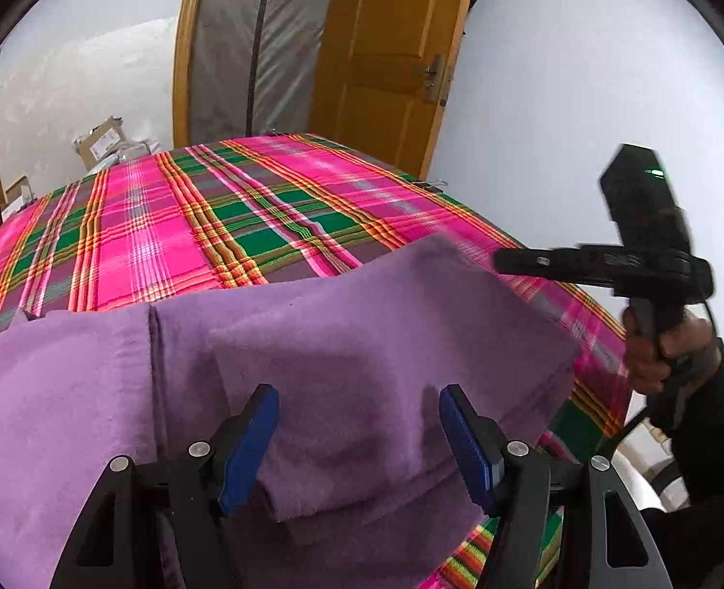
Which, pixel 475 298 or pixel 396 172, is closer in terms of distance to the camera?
pixel 475 298

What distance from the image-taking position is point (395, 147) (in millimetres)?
1064

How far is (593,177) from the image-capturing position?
2.146ft

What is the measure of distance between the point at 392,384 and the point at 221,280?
0.14m

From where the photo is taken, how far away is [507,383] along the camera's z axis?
0.14m

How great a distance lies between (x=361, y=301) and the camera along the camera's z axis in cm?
16.4

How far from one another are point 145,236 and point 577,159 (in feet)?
3.47

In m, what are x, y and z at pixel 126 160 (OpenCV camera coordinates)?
(-0.871, -0.515, 0.766)

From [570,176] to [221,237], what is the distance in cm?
97.7

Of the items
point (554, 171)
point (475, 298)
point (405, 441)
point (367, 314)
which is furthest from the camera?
point (554, 171)

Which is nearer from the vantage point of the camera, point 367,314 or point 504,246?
point 367,314

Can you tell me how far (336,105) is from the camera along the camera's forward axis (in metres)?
1.33

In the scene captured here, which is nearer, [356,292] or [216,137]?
[356,292]

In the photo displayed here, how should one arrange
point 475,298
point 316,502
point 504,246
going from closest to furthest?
point 316,502
point 475,298
point 504,246

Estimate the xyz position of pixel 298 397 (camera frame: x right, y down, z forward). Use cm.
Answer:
(-2.7, 4.3, 11.8)

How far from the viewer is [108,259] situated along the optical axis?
19.5 cm

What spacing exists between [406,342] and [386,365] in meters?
0.02

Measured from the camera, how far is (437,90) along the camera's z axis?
806mm

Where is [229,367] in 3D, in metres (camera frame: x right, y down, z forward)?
(-0.059, 0.032, 0.121)

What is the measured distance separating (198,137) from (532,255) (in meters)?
1.70

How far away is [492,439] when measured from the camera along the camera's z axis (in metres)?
0.07

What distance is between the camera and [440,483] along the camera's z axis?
10.6cm

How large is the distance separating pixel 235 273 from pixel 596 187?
97.7cm
